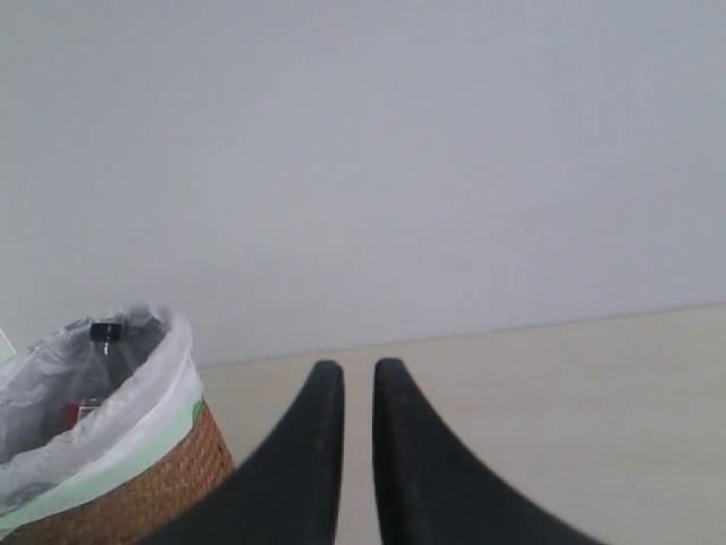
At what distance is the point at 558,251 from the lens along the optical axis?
702mm

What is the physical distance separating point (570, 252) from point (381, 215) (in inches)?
9.51

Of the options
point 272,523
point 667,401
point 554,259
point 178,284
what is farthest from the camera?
point 178,284

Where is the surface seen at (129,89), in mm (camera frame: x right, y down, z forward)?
(-306, -212, 746)

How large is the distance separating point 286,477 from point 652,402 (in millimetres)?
612

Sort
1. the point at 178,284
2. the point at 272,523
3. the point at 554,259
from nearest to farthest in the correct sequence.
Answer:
the point at 272,523 → the point at 554,259 → the point at 178,284

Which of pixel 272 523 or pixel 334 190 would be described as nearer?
pixel 272 523

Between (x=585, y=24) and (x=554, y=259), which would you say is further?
(x=554, y=259)

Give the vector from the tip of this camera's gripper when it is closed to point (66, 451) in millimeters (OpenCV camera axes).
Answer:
(-215, 116, 293)

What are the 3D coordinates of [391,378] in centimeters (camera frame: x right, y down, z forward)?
(0.6, 2.4, 10.6)

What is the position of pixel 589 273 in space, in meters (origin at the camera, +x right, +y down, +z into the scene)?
(0.286, 0.030, 0.706)

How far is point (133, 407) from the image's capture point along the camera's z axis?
45.2cm

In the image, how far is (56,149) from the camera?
0.822m

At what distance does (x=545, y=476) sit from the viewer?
1.791 feet

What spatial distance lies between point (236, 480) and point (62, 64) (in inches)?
32.59

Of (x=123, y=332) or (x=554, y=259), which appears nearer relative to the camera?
(x=123, y=332)

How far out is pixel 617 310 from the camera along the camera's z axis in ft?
2.362

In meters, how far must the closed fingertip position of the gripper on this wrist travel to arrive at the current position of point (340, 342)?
0.746

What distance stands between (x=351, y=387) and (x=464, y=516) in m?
0.735

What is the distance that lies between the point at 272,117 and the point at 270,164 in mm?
63

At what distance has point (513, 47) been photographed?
1.992 feet

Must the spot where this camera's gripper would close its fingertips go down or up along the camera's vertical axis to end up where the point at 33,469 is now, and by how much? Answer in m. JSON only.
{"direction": "down", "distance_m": 0.126}

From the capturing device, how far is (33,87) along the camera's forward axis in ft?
2.566

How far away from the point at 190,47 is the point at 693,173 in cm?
60.7

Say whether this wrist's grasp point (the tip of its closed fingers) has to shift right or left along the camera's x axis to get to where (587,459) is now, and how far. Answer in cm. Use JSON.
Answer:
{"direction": "right", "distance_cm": 22.0}

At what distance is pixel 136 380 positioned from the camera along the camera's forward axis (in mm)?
458

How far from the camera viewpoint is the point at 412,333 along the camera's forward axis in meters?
0.816
